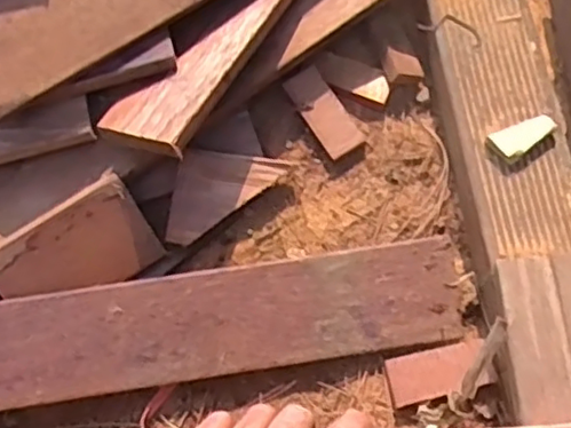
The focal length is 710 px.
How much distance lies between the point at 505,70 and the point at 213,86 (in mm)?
195

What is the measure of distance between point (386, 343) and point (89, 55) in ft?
0.843

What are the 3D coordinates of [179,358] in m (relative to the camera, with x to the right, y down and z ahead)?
(-0.065, 0.089, 0.435)

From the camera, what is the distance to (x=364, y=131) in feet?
1.642

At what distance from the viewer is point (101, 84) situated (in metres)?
0.448

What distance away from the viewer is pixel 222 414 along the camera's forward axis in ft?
1.275

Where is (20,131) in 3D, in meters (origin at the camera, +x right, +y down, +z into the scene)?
(-0.167, -0.052, 0.445)

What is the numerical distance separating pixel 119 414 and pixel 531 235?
11.10 inches

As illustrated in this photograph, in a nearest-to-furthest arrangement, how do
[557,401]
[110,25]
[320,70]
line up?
[557,401], [110,25], [320,70]

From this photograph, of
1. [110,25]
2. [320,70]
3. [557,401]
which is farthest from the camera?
[320,70]

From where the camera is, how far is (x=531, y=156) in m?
0.450

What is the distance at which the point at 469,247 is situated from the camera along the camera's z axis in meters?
0.475

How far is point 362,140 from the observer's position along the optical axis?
49.2cm

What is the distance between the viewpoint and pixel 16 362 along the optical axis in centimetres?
42.5

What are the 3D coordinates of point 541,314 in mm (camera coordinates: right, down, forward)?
(144, 56, 399)

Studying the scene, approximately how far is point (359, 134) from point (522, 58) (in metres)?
0.118

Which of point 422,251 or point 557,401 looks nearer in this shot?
point 557,401

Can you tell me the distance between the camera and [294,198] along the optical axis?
1.604ft

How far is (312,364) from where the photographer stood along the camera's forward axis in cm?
45.0

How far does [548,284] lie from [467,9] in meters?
0.201

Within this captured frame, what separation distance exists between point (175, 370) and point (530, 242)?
231 millimetres

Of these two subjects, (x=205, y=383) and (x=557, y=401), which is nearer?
(x=557, y=401)
